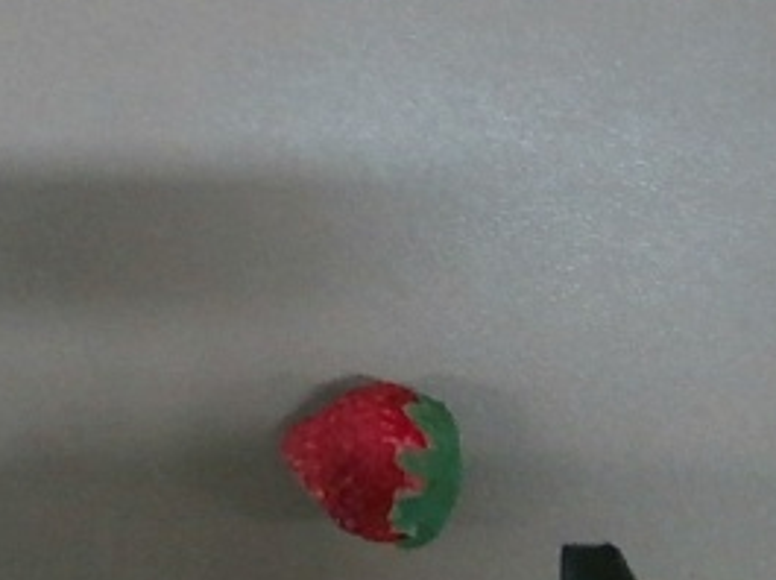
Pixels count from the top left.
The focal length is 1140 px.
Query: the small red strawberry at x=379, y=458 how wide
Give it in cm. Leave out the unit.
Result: 3.3
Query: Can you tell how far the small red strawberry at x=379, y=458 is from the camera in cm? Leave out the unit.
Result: 22.6
